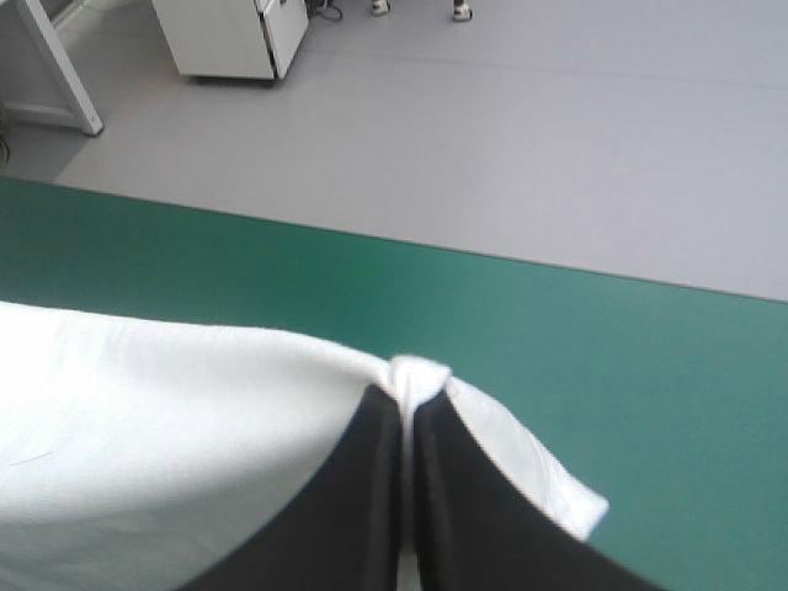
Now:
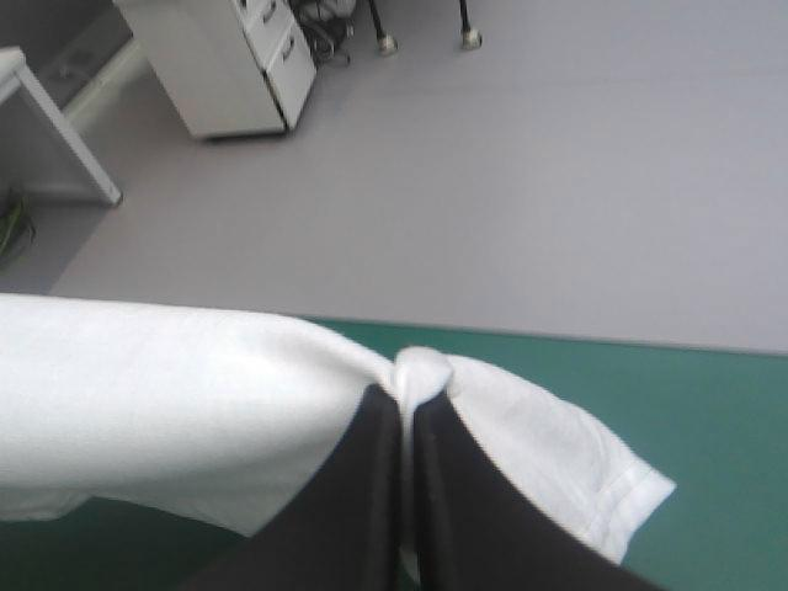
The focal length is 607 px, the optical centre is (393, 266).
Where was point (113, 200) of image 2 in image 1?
[95, 129]
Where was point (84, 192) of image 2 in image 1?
[66, 117]
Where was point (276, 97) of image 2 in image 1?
[269, 43]
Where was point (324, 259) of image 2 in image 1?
[309, 204]
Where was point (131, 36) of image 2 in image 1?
out of view
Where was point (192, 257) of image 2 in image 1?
[177, 191]
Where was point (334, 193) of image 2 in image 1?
[321, 144]
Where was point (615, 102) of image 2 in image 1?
[592, 88]
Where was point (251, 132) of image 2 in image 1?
[240, 75]
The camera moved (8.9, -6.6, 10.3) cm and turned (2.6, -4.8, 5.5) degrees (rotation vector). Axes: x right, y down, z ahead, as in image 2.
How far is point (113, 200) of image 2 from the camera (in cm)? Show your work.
Match in image 1: (95, 129)
Lens distortion: small
With the camera's turn undone = (95, 129) rotated by (-2.6, 4.8, -5.5) degrees = (148, 188)
Disparity in x = 148 - 113 = 35 px
Pixels from centre = 148 - 393 = -245 px
Depth = (focal length * move right - pixels from centre * move ahead) / disparity = (607 * 8.9 - (-245) * 10.3) / 35 = (5402.3 - (-2523.5)) / 35 = 7925.8 / 35 = 226.5 cm
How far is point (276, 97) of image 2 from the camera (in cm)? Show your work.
Match in image 1: (269, 43)
Lens distortion: small
With the camera's turn undone = (269, 43) rotated by (-2.6, 4.8, -5.5) degrees = (304, 87)
Disparity in x = 304 - 276 = 28 px
Pixels from centre = 304 - 393 = -89 px
Depth = (focal length * move right - pixels from centre * move ahead) / disparity = (607 * 8.9 - (-89) * 10.3) / 28 = (5402.3 - (-916.7)) / 28 = 6319 / 28 = 225.7 cm
